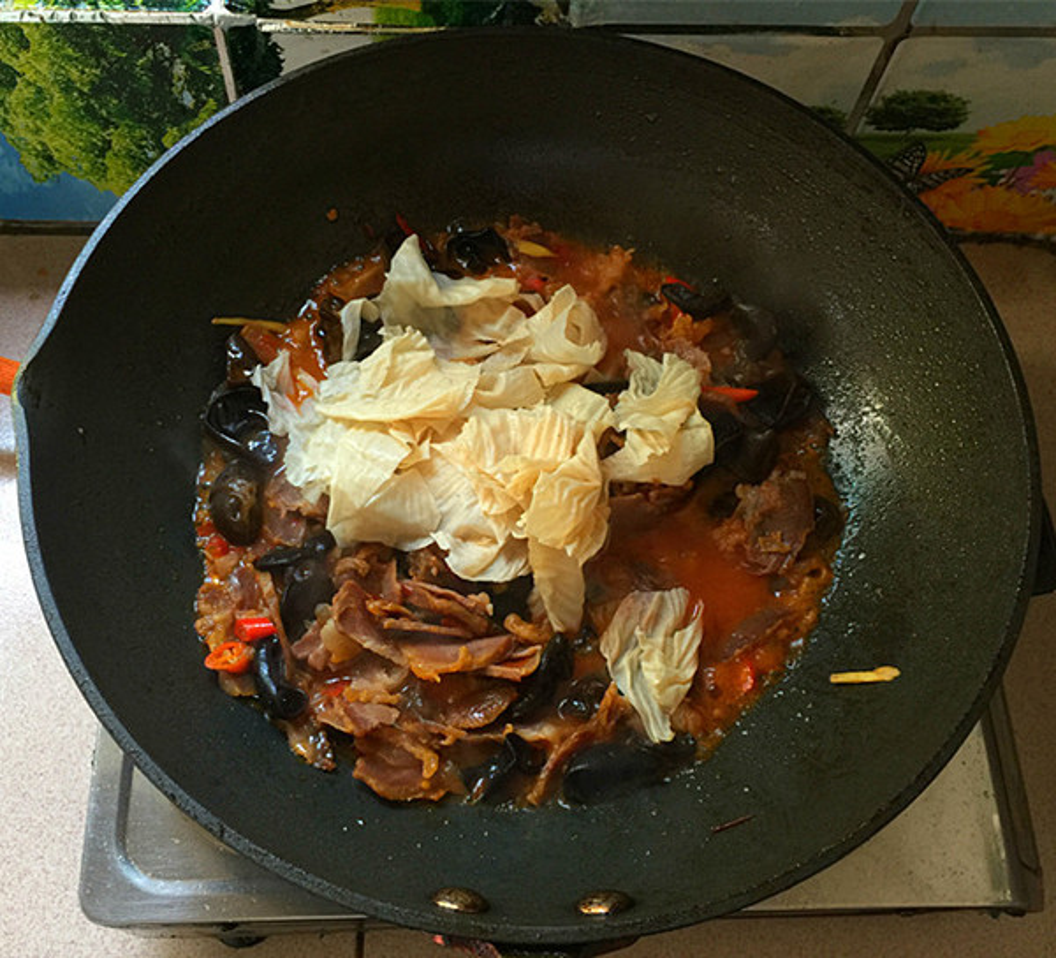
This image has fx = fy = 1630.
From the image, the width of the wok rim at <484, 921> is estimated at 29.8 cm.
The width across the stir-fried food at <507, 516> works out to 21.9 cm.
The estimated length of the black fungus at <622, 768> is 4.4 cm.
